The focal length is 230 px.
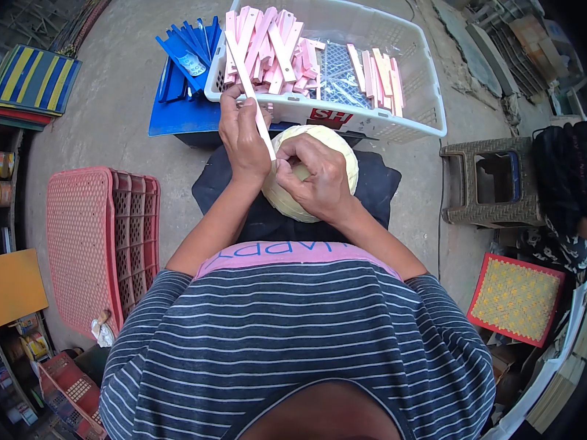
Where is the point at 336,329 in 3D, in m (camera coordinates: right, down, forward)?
(0.037, 0.092, 0.172)

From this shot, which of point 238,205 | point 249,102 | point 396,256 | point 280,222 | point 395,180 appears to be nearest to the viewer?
point 249,102

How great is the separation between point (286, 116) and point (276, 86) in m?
0.102

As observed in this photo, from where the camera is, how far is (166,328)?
0.148 m

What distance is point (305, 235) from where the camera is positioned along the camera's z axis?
15.87 inches

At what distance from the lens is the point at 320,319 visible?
0.583ft

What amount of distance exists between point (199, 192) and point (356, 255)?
348 millimetres

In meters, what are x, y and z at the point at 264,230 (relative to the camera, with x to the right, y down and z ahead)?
(-0.050, 0.019, 0.394)

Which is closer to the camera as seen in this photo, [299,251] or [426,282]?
[299,251]

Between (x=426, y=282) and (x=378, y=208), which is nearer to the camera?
(x=426, y=282)

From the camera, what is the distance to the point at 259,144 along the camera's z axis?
222 mm

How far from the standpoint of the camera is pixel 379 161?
0.423m

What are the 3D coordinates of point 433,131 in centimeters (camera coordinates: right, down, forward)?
(29.1, -18.2, 37.1)

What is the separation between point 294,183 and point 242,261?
100mm

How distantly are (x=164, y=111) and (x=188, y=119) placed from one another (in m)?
0.090

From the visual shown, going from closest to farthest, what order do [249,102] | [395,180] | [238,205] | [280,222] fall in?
[249,102], [238,205], [280,222], [395,180]

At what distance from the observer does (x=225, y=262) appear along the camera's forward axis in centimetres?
21.7

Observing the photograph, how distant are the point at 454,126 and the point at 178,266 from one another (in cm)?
128.1

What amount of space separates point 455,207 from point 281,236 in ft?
2.736

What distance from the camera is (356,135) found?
52.4 centimetres

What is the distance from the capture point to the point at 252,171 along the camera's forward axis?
9.52 inches

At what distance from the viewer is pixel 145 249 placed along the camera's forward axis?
702mm

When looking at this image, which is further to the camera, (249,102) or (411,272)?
(411,272)
